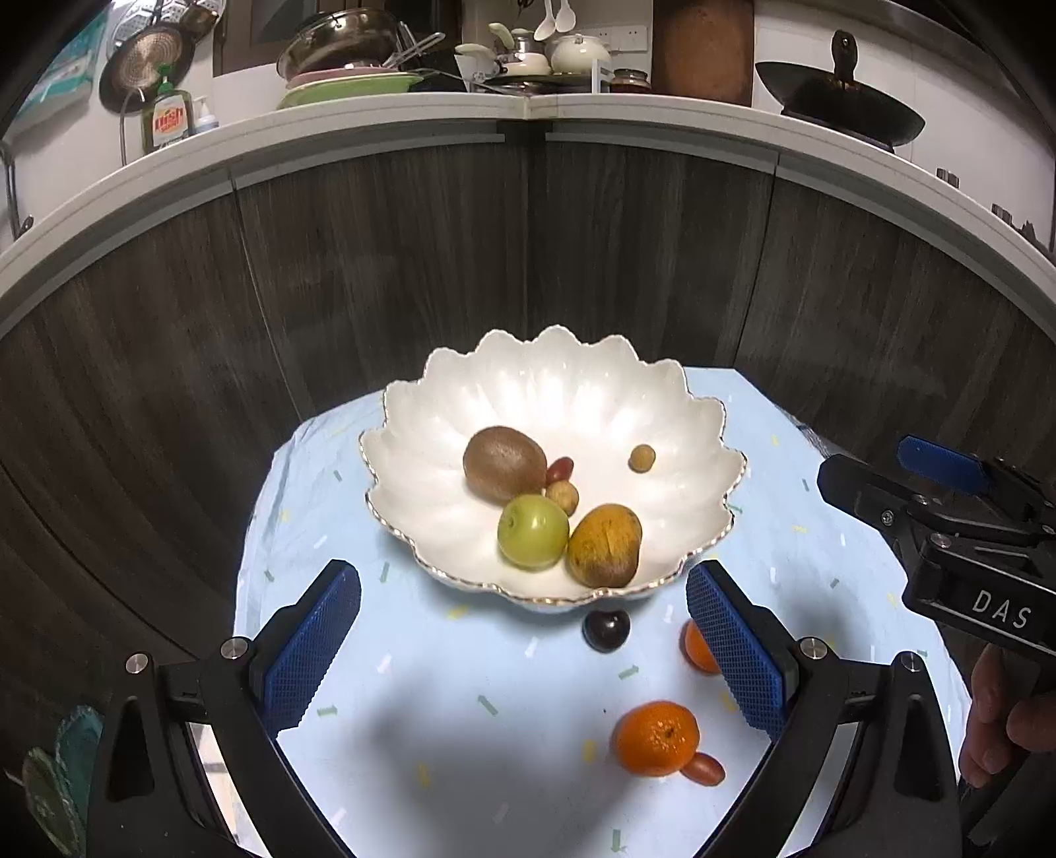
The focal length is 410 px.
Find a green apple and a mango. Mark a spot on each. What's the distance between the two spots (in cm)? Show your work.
Green apple: at (533, 532), depth ≈ 25.1 cm
Mango: at (604, 545), depth ≈ 23.8 cm
Difference in the image plane ≈ 4.3 cm
Depth difference = 25.1 - 23.8 = 1.3 cm
Total distance = √(difference in the image plane² + depth difference²) = √(4.3² + 1.3²) = 4.5 cm
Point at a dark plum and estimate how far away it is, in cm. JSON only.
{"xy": [606, 631], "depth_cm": 22.7}
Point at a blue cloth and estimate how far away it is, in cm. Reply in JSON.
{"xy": [410, 713], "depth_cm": 20.0}
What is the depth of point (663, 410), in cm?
35.3
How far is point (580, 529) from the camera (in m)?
0.259
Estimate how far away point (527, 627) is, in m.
0.248
